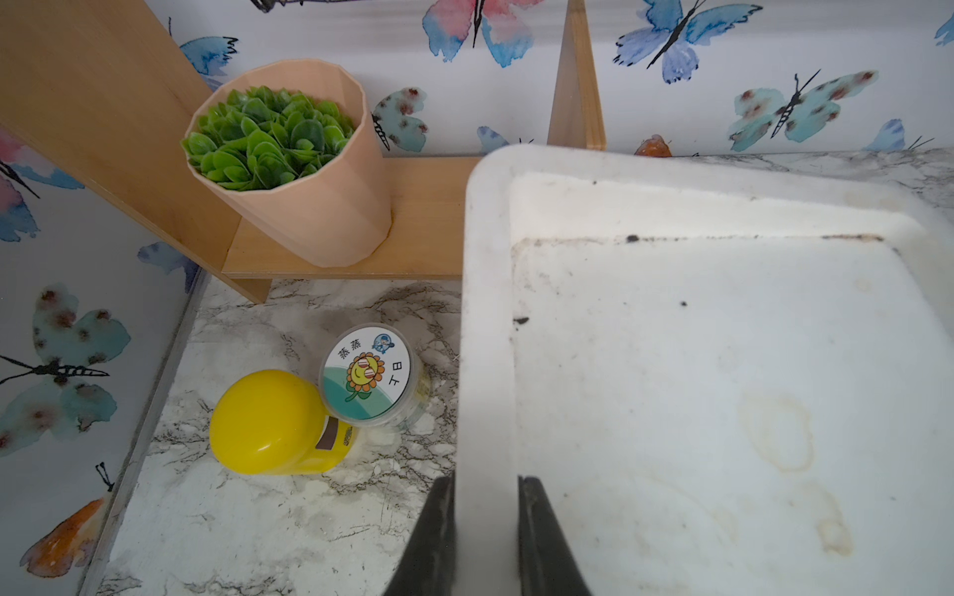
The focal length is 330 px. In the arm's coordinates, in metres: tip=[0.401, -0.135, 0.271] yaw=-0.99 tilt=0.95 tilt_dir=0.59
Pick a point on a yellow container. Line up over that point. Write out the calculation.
Yellow container: pixel (273, 429)
Going straight down, the gripper lands at: (480, 490)
Gap right in the picture: about -0.151 m
Gap up in the picture: about 0.036 m
Picture right, in the arm's axes = (cos(yaw), sin(yaw)) = (cos(-0.99), sin(-0.99)) = (0.549, -0.836)
Picture up, in the arm's axes = (-sin(yaw), cos(yaw)) = (0.836, 0.549)
Move = gap right * picture right + gap up * picture up = -0.151 * (0.549, -0.836) + 0.036 * (0.836, 0.549) = (-0.053, 0.146) m
New position = tip + move = (0.401, -0.135) + (-0.053, 0.146) = (0.348, 0.011) m
Distance to move = sqrt((-0.053)^2 + 0.146^2) = 0.155 m
Lined up before the move (within 0.02 m)? 0.155 >= 0.02, so no
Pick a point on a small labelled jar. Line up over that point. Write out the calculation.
Small labelled jar: pixel (375, 381)
Going straight down, the gripper lands at: (480, 490)
Gap right in the picture: about -0.089 m
Gap up in the picture: about 0.074 m
Picture right, in the arm's axes = (cos(yaw), sin(yaw)) = (cos(-0.99), sin(-0.99)) = (0.549, -0.836)
Picture up, in the arm's axes = (-sin(yaw), cos(yaw)) = (0.836, 0.549)
Move = gap right * picture right + gap up * picture up = -0.089 * (0.549, -0.836) + 0.074 * (0.836, 0.549) = (0.013, 0.115) m
New position = tip + move = (0.401, -0.135) + (0.013, 0.115) = (0.414, -0.020) m
Distance to move = sqrt(0.013^2 + 0.115^2) = 0.116 m
Lined up before the move (within 0.02 m)? 0.116 >= 0.02, so no
